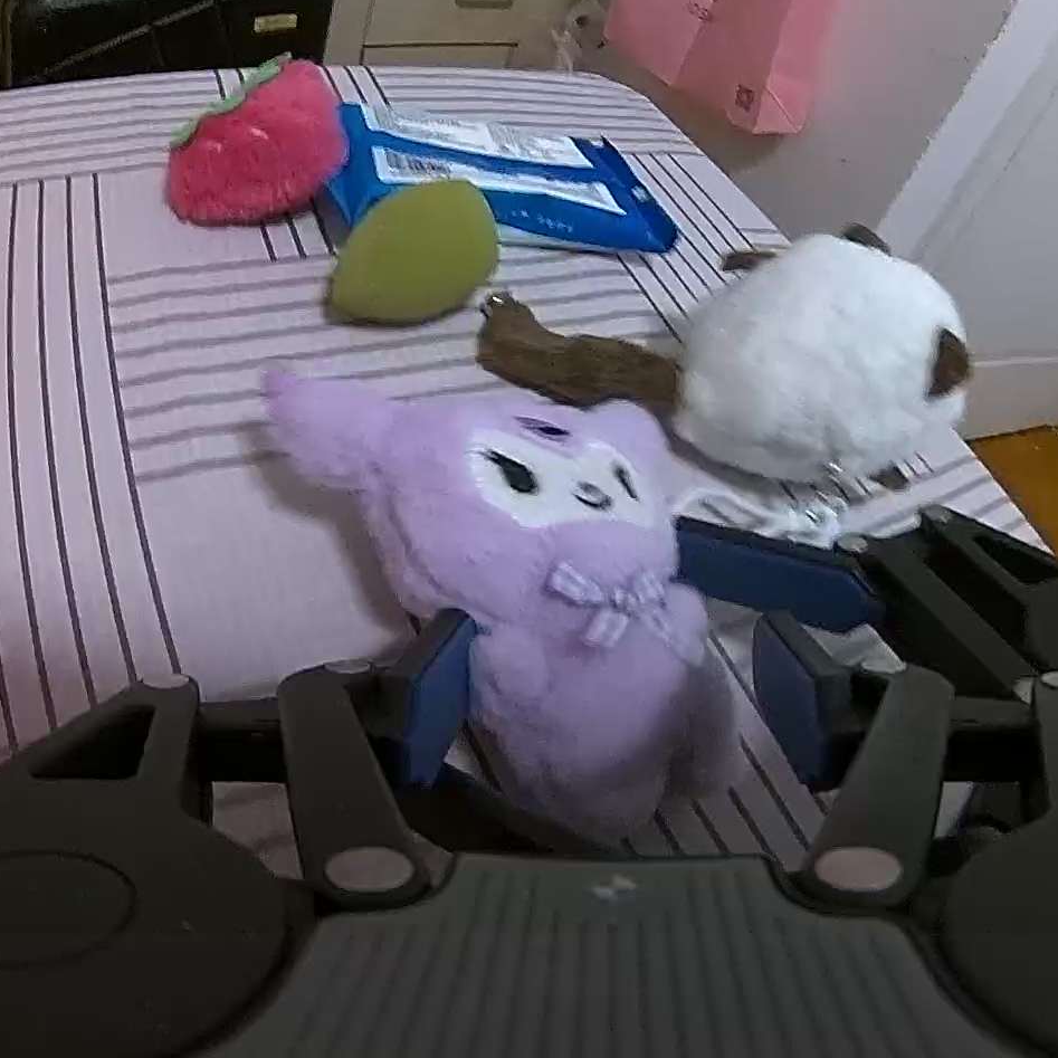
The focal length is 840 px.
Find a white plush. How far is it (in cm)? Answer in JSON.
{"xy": [808, 367], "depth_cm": 21.5}
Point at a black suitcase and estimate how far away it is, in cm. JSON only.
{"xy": [224, 3], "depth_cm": 67.3}
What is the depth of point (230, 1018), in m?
0.038
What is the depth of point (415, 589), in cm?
16.1
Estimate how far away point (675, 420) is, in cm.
24.3
